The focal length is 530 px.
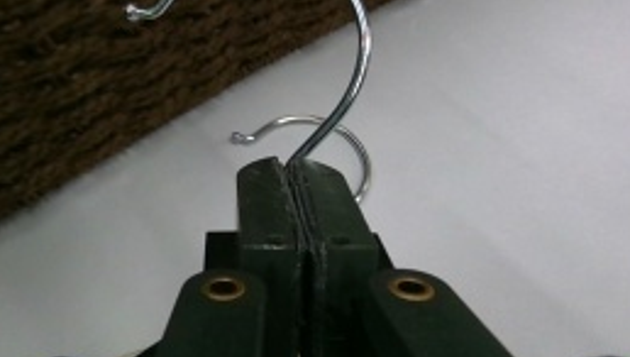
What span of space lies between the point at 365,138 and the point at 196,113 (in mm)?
67

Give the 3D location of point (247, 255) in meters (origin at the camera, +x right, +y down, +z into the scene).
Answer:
(-0.010, 0.011, 0.077)

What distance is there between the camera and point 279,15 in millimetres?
192

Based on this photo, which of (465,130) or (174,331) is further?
(465,130)

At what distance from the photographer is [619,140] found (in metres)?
0.205

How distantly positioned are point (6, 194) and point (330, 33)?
0.145m

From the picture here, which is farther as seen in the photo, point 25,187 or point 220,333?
point 25,187

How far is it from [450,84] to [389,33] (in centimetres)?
3.6

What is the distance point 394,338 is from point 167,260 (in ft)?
0.412

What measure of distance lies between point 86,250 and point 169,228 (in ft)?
0.098

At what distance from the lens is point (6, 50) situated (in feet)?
0.428

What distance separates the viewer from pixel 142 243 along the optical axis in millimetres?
178

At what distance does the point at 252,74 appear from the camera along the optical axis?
0.721 ft

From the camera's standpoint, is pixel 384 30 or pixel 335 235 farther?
pixel 384 30

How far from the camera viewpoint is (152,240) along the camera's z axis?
0.179 metres

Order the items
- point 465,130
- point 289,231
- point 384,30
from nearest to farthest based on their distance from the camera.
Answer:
point 289,231, point 465,130, point 384,30

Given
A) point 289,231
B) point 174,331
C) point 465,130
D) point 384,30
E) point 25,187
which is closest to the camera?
point 174,331

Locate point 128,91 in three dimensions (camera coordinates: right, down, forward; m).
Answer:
(-0.061, -0.029, 0.168)

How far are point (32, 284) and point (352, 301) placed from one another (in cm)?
13.6

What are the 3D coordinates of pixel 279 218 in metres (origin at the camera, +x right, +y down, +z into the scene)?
(-0.006, 0.006, 0.085)

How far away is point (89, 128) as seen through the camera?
167mm

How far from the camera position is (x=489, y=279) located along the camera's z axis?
175mm

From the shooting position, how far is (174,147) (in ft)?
0.656
